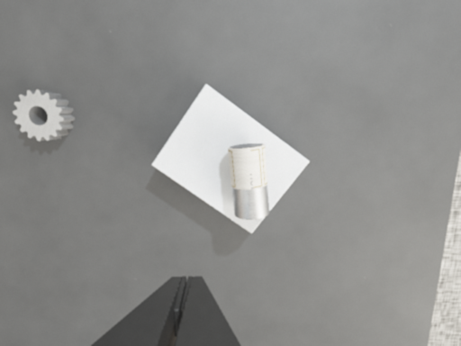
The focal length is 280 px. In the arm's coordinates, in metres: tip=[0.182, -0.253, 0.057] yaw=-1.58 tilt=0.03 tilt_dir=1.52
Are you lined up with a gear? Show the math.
Gear: pixel (35, 117)
Where the gripper would land: (209, 204)
Gap right in the image ≈ -0.142 m
Gap up in the image ≈ 0.065 m
Image right, in the arm's axes = (cos(yaw), sin(yaw)) = (cos(-1.58), sin(-1.58)) = (-0.009, -1.000)
Image up, in the arm's axes = (-sin(yaw), cos(yaw)) = (1.000, -0.009)
Move = gap right · image right + gap up · image up = -0.142 · (-0.009, -1.000) + 0.065 · (1.000, -0.009) = (0.066, 0.141) m
Target = tip + move = (0.182, -0.253) + (0.066, 0.141) = (0.248, -0.112) m
Distance to move = √(0.066² + 0.141²) = 0.156 m
Lined up (within 0.02 m)? 0.156 ≥ 0.02, so no
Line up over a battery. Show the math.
Battery: pixel (248, 180)
Where the gripper would land: (209, 204)
Gap right in the image ≈ 0.029 m
Gap up in the image ≈ 0.025 m
Image right, in the arm's axes = (cos(yaw), sin(yaw)) = (cos(-1.58), sin(-1.58)) = (-0.009, -1.000)
Image up, in the arm's axes = (-sin(yaw), cos(yaw)) = (1.000, -0.009)
Move = gap right · image right + gap up · image up = 0.029 · (-0.009, -1.000) + 0.025 · (1.000, -0.009) = (0.025, -0.029) m
Target = tip + move = (0.182, -0.253) + (0.025, -0.029) = (0.207, -0.282) m
Distance to move = √(0.025² + (-0.029)²) = 0.038 m
Lined up before the move (within 0.02 m)? 0.038 ≥ 0.02, so no
